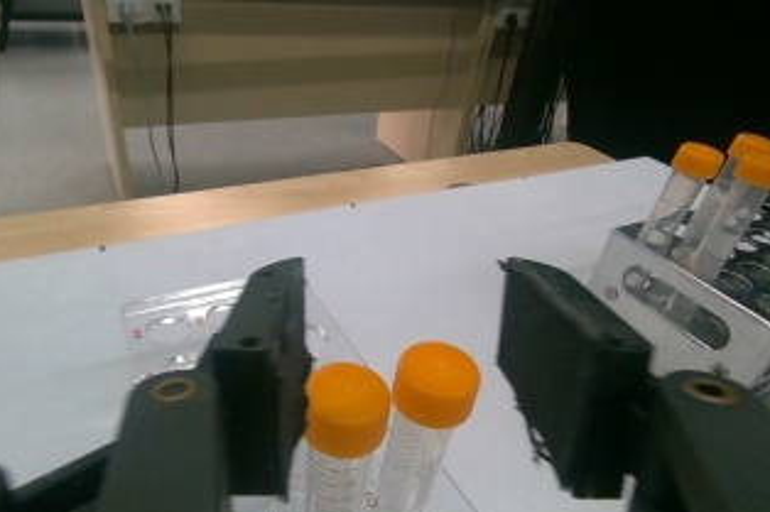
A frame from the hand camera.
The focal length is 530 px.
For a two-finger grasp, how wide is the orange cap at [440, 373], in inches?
Around 0.8 in, I'd say.
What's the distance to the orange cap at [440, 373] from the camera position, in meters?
Roughly 0.130 m.
